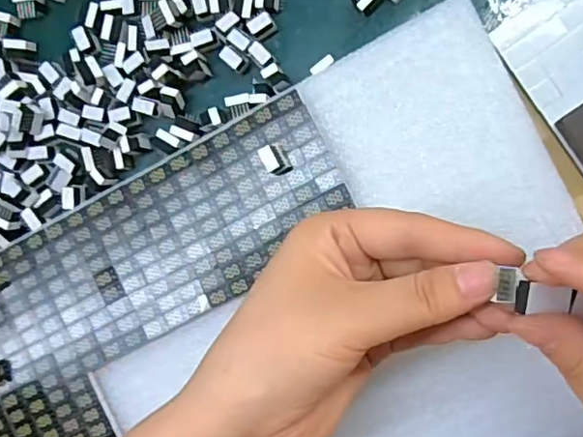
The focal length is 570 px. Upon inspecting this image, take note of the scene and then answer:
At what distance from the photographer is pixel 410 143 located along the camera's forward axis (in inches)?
10.16

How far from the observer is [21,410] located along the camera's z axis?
0.31 meters

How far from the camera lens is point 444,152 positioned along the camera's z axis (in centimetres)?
25.5

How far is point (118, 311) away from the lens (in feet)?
0.97

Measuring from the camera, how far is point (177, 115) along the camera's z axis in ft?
0.97

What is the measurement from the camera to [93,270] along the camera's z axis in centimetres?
30.1

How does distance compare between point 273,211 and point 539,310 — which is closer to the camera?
point 539,310

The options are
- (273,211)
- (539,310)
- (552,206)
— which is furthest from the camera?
(273,211)

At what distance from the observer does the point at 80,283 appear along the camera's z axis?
30.3cm

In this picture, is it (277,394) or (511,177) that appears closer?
(277,394)

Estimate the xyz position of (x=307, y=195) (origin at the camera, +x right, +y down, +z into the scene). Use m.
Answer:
(0.009, -0.011, 0.269)

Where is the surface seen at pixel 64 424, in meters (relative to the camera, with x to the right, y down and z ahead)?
(-0.112, 0.104, 0.302)

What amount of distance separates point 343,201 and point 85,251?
0.439ft

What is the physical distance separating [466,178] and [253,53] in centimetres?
12.1

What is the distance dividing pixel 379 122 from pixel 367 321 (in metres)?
0.11

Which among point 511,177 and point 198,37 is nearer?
point 511,177

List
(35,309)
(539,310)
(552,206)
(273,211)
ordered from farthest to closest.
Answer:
(35,309) → (273,211) → (552,206) → (539,310)

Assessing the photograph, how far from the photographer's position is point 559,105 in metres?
0.25

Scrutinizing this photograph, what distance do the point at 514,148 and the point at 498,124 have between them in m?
0.01

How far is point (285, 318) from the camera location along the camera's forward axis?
0.622 feet

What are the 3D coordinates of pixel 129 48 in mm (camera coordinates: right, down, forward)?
(-80, -86, 303)

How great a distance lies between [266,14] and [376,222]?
13.6 cm

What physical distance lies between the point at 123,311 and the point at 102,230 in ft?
0.14
